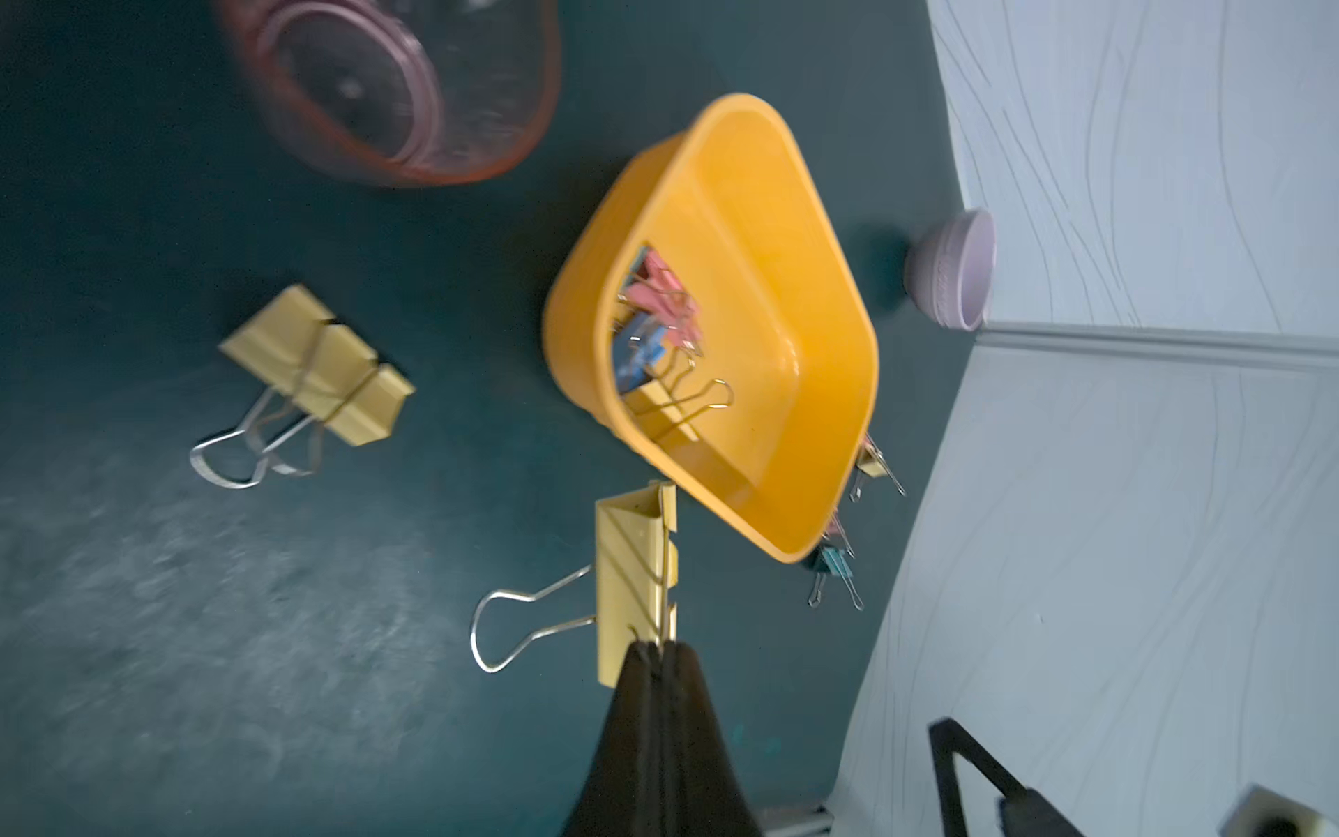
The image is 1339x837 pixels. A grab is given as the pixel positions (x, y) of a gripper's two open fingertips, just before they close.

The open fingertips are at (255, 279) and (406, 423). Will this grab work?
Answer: Yes

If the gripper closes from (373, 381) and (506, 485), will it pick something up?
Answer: No

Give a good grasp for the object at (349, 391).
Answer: [[203, 289], [416, 432]]

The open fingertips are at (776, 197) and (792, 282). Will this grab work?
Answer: No

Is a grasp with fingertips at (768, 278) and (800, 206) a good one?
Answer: Yes

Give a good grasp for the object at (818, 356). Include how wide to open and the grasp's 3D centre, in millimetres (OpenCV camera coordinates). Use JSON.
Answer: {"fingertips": [[668, 506], [721, 400]], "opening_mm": 65, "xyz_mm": [19, 25, 264]}

